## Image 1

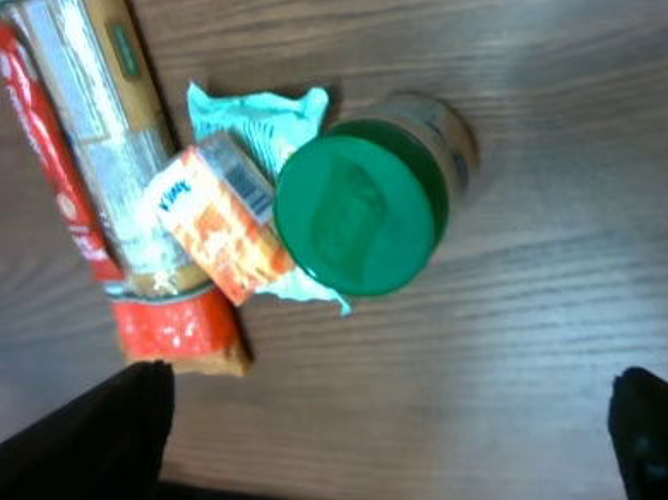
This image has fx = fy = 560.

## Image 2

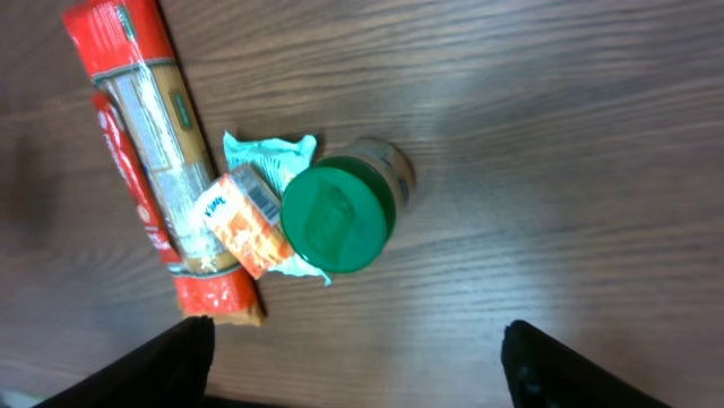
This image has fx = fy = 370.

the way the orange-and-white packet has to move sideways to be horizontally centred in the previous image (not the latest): right.
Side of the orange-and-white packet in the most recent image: left.
